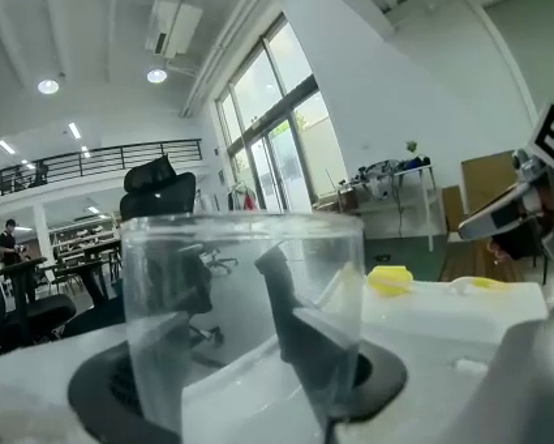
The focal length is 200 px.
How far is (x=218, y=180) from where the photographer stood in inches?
220.03

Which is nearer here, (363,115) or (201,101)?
(363,115)

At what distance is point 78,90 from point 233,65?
14.690ft

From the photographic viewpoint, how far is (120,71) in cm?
345.5

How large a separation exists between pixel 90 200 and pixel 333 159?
6109 millimetres

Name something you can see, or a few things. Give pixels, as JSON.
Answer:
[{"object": "clear cup", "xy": [244, 320]}]

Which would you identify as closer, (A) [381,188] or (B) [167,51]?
(A) [381,188]

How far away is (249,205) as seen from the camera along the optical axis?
4508 millimetres

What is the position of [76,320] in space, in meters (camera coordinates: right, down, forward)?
(-0.773, 0.413, 0.486)

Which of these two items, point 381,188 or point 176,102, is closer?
point 381,188

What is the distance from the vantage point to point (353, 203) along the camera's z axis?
2582 millimetres

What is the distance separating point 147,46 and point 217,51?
5.302 ft

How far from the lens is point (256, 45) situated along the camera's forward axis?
346.2 cm

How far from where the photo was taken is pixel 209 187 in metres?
6.060

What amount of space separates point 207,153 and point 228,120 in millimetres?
1261

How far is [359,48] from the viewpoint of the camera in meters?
2.008

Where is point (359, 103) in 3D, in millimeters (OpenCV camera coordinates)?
(1120, -1513, 2317)

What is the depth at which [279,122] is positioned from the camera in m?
3.747
